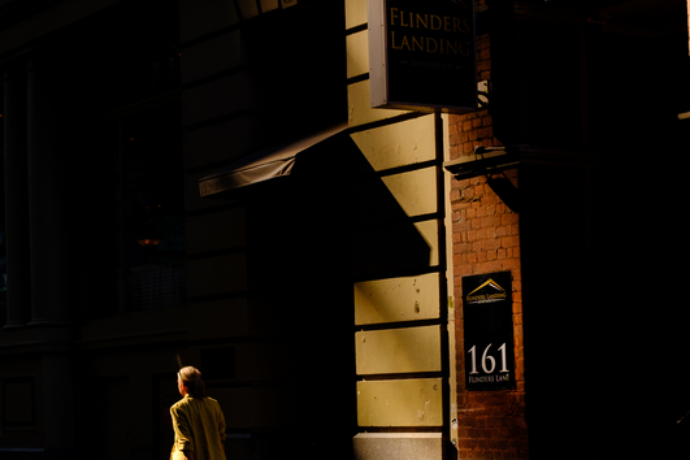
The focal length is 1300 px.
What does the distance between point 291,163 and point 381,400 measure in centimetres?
247

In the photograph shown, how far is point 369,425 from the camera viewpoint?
502 inches

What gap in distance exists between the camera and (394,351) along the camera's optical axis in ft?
41.1

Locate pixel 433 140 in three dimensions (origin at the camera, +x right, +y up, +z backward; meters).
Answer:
(0.82, 0.83, -12.19)

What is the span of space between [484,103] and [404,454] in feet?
11.0

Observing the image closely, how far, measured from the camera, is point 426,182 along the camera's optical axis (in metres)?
12.2

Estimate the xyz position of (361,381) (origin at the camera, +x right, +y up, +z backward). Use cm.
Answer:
(17, -151, -1294)

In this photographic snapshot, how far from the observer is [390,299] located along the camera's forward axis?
12612 mm

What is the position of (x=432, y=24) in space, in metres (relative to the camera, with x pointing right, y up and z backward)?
(0.75, 1.77, -11.27)

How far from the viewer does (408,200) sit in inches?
489

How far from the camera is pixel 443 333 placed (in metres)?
12.0

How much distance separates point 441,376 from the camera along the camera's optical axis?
1199 cm

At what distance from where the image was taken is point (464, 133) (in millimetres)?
11819

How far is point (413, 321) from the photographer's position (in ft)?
40.5

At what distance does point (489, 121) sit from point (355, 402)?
13.9 ft

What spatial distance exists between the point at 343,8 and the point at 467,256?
12.0ft
